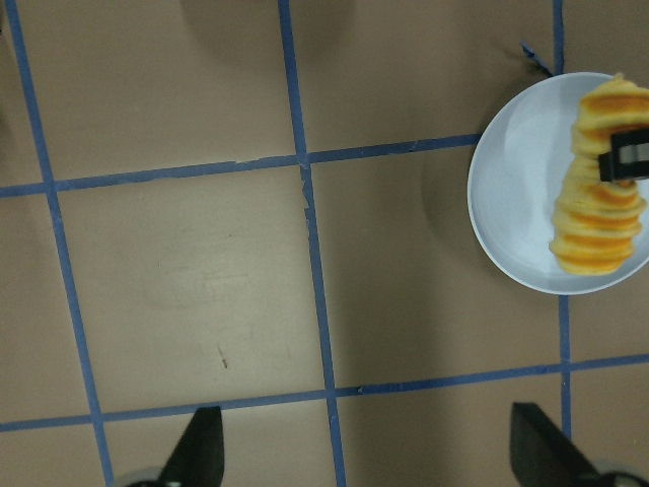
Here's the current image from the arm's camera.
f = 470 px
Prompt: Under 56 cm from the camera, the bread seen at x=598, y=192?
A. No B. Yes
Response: B.

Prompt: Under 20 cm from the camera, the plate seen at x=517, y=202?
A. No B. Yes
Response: A.

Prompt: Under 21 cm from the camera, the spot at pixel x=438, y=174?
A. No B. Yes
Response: A.

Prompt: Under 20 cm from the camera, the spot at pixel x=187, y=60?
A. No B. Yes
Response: A.

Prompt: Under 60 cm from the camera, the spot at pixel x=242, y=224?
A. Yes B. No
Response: A.

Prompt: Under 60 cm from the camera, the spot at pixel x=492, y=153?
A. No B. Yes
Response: B.

